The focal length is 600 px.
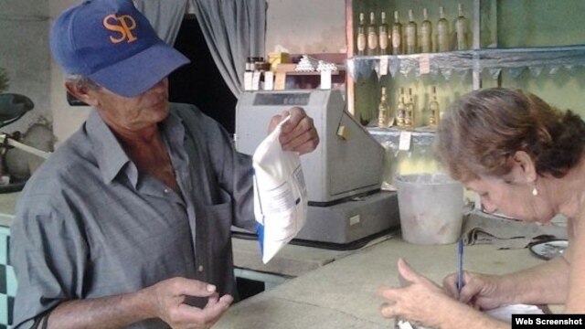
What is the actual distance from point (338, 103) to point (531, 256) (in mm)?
849

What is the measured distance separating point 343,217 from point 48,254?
1062mm

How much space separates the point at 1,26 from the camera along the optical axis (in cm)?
629

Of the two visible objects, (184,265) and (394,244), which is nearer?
(184,265)

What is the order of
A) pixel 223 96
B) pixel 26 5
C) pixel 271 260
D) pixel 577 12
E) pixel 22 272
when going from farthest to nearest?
pixel 26 5 > pixel 223 96 > pixel 577 12 > pixel 271 260 > pixel 22 272

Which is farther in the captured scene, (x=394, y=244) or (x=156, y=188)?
(x=394, y=244)

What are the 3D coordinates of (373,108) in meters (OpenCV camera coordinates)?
(0.61, -0.42, 4.51)

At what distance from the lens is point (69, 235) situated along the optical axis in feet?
4.32

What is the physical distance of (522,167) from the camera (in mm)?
1251

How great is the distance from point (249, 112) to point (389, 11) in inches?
92.8

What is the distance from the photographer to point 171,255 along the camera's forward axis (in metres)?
1.47

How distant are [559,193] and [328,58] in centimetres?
341

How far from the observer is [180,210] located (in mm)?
1510

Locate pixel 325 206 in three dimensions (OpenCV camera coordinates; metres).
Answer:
(0.12, 0.15, 2.15)

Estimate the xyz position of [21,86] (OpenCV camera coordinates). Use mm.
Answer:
(-2914, -840, 6434)

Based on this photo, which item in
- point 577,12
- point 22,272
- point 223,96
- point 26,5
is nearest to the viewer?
point 22,272

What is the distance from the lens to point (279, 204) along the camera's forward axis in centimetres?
154

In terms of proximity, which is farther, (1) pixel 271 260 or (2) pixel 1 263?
(2) pixel 1 263

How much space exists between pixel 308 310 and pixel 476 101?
66cm

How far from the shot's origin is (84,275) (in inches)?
53.4

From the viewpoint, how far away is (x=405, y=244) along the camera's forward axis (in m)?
2.20

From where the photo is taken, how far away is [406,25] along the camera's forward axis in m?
4.26

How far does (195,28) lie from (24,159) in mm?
2610
